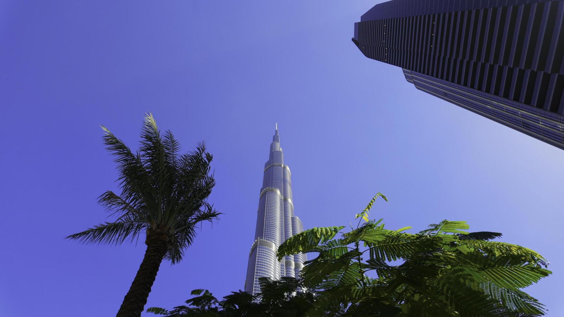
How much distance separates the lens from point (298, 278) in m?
8.60

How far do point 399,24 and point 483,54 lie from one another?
115ft

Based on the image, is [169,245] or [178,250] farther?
[178,250]

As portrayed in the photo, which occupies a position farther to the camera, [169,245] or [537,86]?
[537,86]

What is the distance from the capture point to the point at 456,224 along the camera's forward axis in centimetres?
572

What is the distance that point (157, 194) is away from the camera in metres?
12.6

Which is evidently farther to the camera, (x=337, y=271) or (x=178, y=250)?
(x=178, y=250)

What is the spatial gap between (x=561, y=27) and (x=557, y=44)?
3.68 feet

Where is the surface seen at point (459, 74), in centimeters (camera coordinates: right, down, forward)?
(2410, -1142, 4428)

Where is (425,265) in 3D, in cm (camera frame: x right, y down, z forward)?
(196, 146, 445)

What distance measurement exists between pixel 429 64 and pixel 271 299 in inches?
2237

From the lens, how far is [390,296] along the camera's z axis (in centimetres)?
440

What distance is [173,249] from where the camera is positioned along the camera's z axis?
44.7 feet

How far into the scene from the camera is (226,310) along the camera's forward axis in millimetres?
7305

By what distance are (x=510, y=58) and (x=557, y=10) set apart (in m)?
6.63

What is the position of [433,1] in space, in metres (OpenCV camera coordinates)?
(22.54, -23.36, 48.50)

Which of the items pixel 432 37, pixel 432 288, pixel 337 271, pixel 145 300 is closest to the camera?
pixel 432 288

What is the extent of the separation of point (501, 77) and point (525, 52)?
7.16 meters

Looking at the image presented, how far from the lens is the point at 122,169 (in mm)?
13133

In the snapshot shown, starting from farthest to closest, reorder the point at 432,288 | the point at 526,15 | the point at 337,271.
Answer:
the point at 526,15 → the point at 337,271 → the point at 432,288

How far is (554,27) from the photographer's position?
23500 mm

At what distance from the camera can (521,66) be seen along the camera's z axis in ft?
93.0

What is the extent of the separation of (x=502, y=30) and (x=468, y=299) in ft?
115
